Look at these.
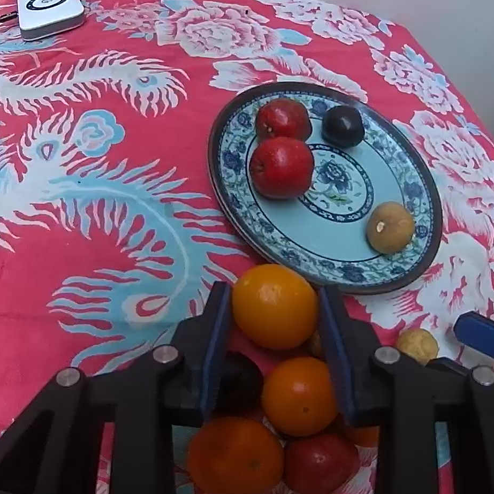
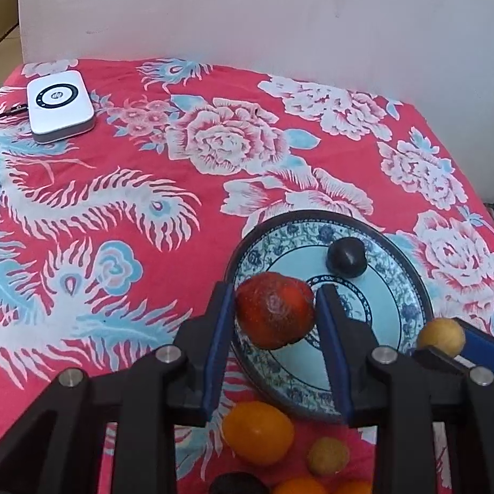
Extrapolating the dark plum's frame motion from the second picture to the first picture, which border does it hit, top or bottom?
top
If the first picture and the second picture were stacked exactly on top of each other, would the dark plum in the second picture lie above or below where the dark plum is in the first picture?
below
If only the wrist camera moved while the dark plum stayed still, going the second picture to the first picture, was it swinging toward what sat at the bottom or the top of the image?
the bottom
